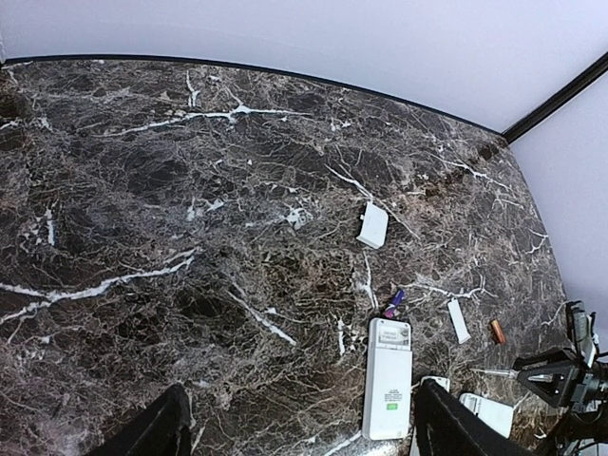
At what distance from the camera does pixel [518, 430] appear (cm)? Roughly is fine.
38 cm.
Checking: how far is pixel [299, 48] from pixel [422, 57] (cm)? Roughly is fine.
23 cm.
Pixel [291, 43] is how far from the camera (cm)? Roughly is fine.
44 cm.
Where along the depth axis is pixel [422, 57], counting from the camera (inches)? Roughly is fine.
20 in.
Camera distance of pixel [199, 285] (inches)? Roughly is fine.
12 in.
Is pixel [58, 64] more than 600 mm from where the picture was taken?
No.
